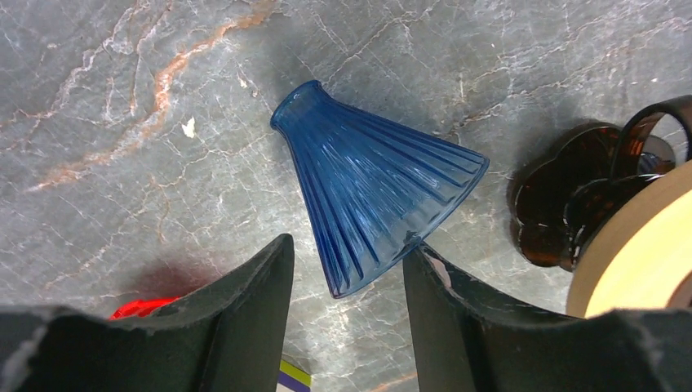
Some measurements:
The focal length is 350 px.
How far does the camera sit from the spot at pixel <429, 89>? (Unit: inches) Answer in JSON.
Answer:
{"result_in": 7.3}
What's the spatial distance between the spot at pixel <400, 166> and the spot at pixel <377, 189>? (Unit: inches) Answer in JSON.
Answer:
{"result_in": 0.5}
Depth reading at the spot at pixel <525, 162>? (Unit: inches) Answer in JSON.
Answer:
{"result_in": 8.0}
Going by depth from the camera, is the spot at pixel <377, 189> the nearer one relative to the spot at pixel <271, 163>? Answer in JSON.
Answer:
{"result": true}
